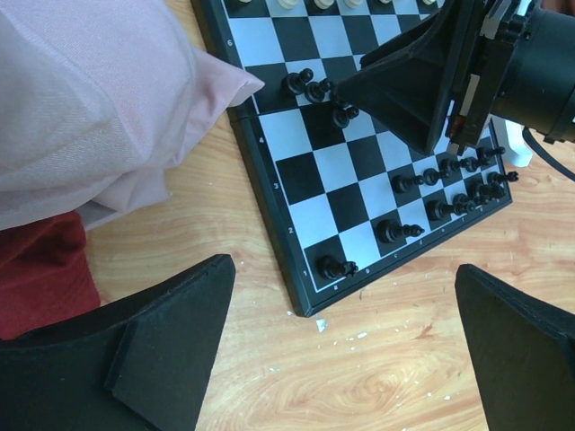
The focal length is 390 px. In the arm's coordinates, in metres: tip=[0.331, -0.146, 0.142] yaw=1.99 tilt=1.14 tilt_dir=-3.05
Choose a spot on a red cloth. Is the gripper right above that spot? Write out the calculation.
Red cloth: pixel (24, 277)
Spot straight below the gripper: (228, 271)
Error right in the picture ≈ -0.102 m
Error up in the picture ≈ -0.007 m
Picture right, in the arm's axes = (cos(yaw), sin(yaw)) = (cos(1.99), sin(1.99)) = (-0.407, 0.913)
Picture up, in the arm's axes = (-sin(yaw), cos(yaw)) = (-0.913, -0.407)
Move = error right * picture right + error up * picture up = -0.102 * (-0.407, 0.913) + (-0.007) * (-0.913, -0.407) = (0.048, -0.090) m
New position = tip + move = (0.331, -0.146) + (0.048, -0.090) = (0.379, -0.236) m
Distance to move = sqrt(0.048^2 + (-0.090)^2) = 0.102 m
Lined up (within 0.02 m)? 0.102 >= 0.02, so no
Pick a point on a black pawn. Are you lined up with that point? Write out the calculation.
Black pawn: pixel (296, 80)
Spot straight below the gripper: (228, 271)
Error right in the picture ≈ 0.028 m
Error up in the picture ≈ 0.131 m
Picture right, in the arm's axes = (cos(yaw), sin(yaw)) = (cos(1.99), sin(1.99)) = (-0.407, 0.913)
Picture up, in the arm's axes = (-sin(yaw), cos(yaw)) = (-0.913, -0.407)
Move = error right * picture right + error up * picture up = 0.028 * (-0.407, 0.913) + 0.131 * (-0.913, -0.407) = (-0.131, -0.028) m
New position = tip + move = (0.331, -0.146) + (-0.131, -0.028) = (0.200, -0.174) m
Distance to move = sqrt((-0.131)^2 + (-0.028)^2) = 0.134 m
Lined up (within 0.02 m)? 0.134 >= 0.02, so no
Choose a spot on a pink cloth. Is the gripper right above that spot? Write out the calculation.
Pink cloth: pixel (92, 96)
Spot straight below the gripper: (228, 271)
Error right in the picture ≈ -0.086 m
Error up in the picture ≈ 0.038 m
Picture right, in the arm's axes = (cos(yaw), sin(yaw)) = (cos(1.99), sin(1.99)) = (-0.407, 0.913)
Picture up, in the arm's axes = (-sin(yaw), cos(yaw)) = (-0.913, -0.407)
Move = error right * picture right + error up * picture up = -0.086 * (-0.407, 0.913) + 0.038 * (-0.913, -0.407) = (0.000, -0.094) m
New position = tip + move = (0.331, -0.146) + (0.000, -0.094) = (0.331, -0.240) m
Distance to move = sqrt(0.000^2 + (-0.094)^2) = 0.094 m
Lined up (within 0.02 m)? 0.094 >= 0.02, so no
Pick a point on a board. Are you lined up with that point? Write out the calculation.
Board: pixel (322, 166)
Spot straight below the gripper: (228, 271)
Error right in the picture ≈ 0.058 m
Error up in the picture ≈ 0.078 m
Picture right, in the arm's axes = (cos(yaw), sin(yaw)) = (cos(1.99), sin(1.99)) = (-0.407, 0.913)
Picture up, in the arm's axes = (-sin(yaw), cos(yaw)) = (-0.913, -0.407)
Move = error right * picture right + error up * picture up = 0.058 * (-0.407, 0.913) + 0.078 * (-0.913, -0.407) = (-0.095, 0.021) m
New position = tip + move = (0.331, -0.146) + (-0.095, 0.021) = (0.236, -0.125) m
Distance to move = sqrt((-0.095)^2 + 0.021^2) = 0.097 m
Lined up (within 0.02 m)? 0.097 >= 0.02, so no
